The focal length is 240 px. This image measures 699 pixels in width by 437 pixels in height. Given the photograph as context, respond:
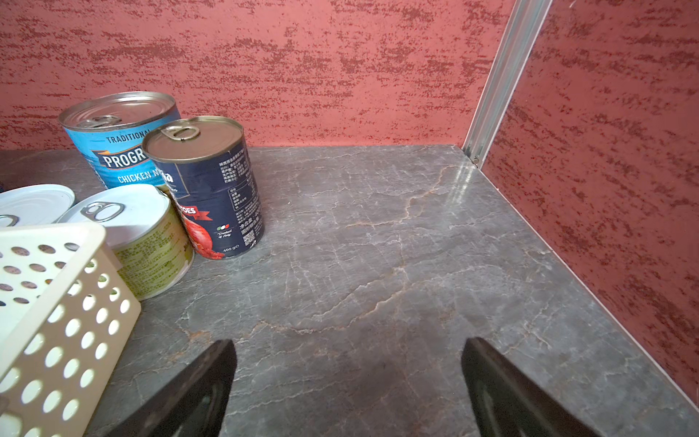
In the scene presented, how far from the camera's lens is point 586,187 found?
296mm

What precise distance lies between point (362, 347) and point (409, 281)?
0.253ft

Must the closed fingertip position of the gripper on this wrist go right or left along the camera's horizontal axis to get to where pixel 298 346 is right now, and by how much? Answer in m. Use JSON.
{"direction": "left", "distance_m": 0.037}

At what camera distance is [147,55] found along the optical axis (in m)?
0.350

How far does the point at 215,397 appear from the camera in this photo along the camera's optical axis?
0.086 m

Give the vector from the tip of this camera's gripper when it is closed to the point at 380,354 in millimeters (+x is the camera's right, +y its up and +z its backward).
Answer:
(27, -50, -94)

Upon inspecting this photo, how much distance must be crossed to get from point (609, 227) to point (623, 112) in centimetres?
11.5

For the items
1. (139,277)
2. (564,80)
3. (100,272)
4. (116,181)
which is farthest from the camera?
(564,80)

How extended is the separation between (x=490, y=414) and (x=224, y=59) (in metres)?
0.453

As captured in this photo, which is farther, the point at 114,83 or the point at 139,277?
the point at 114,83

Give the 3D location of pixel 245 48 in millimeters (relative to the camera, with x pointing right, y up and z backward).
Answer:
(-145, 224, -356)

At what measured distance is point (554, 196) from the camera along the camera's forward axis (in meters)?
0.336

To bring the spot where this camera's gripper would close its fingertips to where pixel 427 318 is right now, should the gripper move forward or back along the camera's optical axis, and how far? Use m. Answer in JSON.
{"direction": "forward", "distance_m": 0.116}

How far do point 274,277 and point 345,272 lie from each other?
0.068 meters

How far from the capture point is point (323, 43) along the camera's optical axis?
1.188ft

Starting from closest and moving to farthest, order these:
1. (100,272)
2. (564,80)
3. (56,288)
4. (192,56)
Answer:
(56,288) → (100,272) → (564,80) → (192,56)

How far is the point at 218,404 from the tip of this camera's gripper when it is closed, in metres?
0.049

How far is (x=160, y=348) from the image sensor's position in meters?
0.185

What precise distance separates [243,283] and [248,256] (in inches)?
1.16

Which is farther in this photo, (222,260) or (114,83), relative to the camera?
(114,83)

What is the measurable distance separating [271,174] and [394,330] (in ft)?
0.842

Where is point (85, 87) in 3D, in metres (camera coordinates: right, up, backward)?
(-0.388, 0.176, -0.365)

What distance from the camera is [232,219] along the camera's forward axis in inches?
8.75

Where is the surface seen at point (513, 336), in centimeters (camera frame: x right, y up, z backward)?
(14.0, -9.5, -20.3)

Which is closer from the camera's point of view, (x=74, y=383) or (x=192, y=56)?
(x=74, y=383)

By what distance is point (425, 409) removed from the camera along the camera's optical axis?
6.52 inches

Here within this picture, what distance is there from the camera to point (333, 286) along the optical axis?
0.230m
